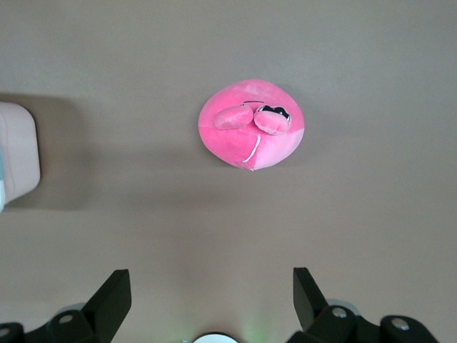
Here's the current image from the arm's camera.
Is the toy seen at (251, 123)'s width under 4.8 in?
Nope.
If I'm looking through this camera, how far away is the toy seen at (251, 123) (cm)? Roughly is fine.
~43 cm.
